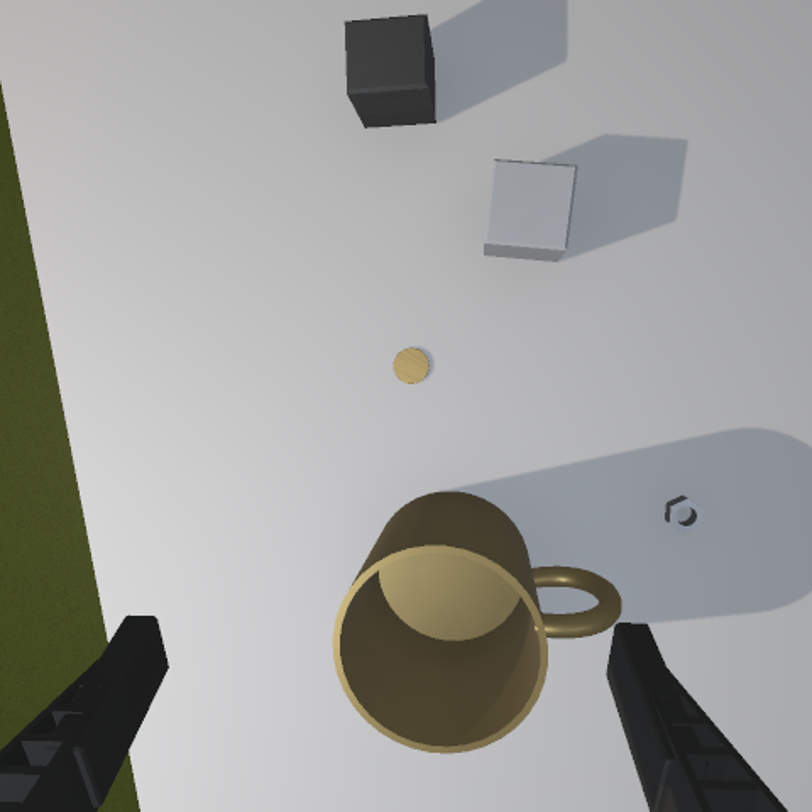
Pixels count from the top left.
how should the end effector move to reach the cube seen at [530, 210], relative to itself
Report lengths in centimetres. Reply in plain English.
Should be 6 cm to the right, 8 cm up and 19 cm forward.
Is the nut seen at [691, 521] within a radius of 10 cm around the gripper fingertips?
no
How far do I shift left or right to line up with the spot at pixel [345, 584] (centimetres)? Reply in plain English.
Something like 4 cm to the left.
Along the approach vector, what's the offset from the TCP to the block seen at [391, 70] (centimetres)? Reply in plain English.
Looks like 20 cm.
